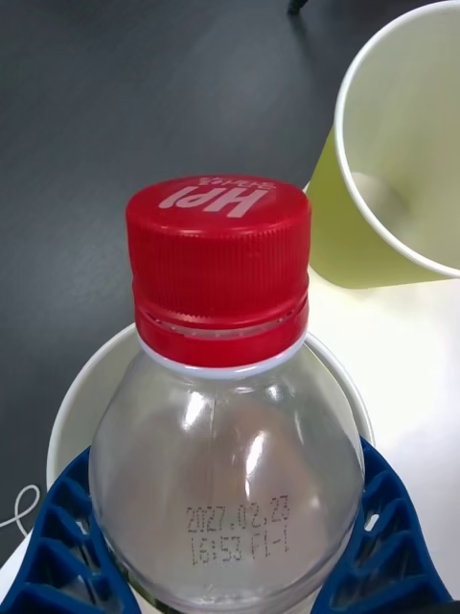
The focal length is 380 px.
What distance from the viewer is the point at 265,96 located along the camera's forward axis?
1.771 feet

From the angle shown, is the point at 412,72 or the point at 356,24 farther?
the point at 356,24

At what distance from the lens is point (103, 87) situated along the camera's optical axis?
535mm

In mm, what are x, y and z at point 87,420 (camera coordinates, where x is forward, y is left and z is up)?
(260, 97, -77)

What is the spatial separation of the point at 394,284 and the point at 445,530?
1.103 ft

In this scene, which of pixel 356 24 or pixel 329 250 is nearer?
pixel 329 250

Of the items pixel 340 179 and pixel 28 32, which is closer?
pixel 340 179

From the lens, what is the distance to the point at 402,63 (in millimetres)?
314

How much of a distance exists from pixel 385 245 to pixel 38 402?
0.427 meters

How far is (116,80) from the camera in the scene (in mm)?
537

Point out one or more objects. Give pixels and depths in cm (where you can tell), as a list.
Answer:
- gray bin (75, 408): 24.3 cm
- plastic bottle (224, 451)

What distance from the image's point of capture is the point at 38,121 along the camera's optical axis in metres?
0.524

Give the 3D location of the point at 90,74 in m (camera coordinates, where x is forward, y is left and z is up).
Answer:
(0.537, 0.199, 0.338)

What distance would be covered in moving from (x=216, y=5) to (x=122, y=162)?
0.943 ft

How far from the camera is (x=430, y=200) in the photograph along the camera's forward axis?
1.429 ft

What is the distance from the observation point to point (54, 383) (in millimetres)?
467

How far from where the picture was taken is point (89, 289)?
0.489 metres

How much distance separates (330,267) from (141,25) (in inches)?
18.22
